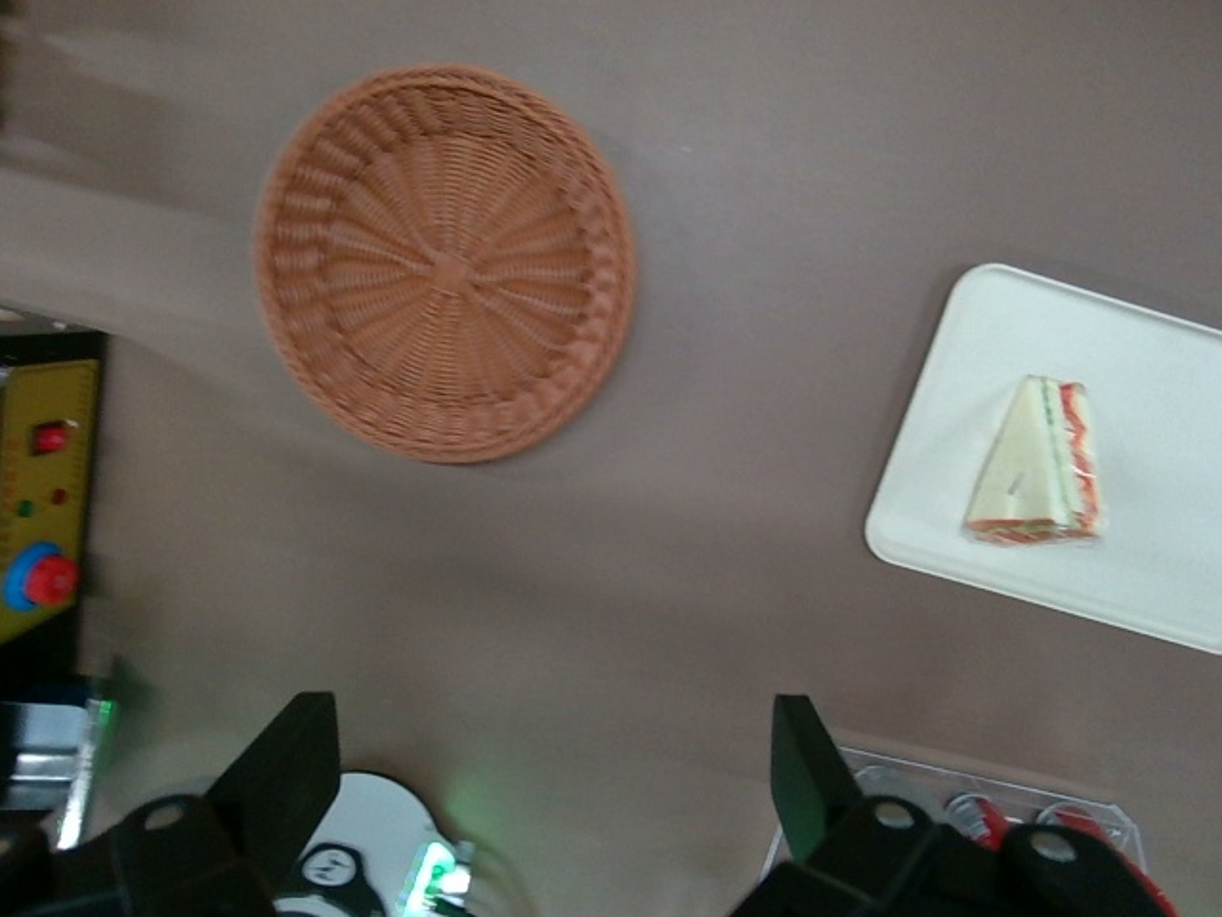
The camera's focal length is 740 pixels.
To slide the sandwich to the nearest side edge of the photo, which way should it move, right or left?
right

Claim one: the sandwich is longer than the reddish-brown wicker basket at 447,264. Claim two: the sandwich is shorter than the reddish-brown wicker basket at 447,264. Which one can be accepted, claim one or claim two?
claim two

